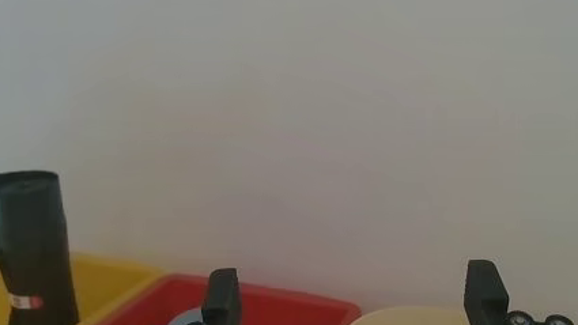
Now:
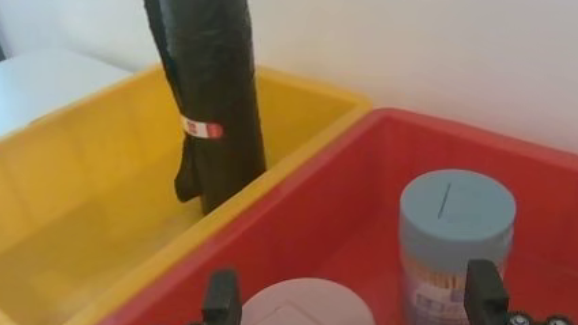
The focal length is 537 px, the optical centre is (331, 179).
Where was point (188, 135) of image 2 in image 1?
[13, 308]
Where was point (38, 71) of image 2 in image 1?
out of view
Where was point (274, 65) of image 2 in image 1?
[90, 251]
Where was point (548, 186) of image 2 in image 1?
[278, 313]
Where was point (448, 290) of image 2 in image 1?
out of view
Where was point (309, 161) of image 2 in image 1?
[109, 315]
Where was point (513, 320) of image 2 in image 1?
on the gripper
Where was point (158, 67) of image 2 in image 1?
out of view
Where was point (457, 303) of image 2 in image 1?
out of view
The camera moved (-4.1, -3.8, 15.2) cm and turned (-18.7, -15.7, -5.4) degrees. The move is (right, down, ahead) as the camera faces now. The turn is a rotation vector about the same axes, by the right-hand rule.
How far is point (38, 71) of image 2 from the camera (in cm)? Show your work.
Match in image 1: out of view, so can't triangulate
Estimated depth ≈ 57.7 cm
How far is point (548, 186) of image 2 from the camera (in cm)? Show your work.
Match in image 1: (278, 313)
Lens distortion: small
With the camera's turn undone = (278, 313) rotated by (18.7, 15.7, 5.4) degrees = (423, 136)
Disparity in x = 423 − 548 = -125 px
Pixels from centre = 423 − 331 = 92 px
Depth = (focal length × move right − pixels from centre × move ahead) / disparity = (537 × (-4.1) − 92 × 15.2) / (-125) = (-2201.7 − 1398.4) / (-125) = -3600.1 / (-125) = 28.8 cm
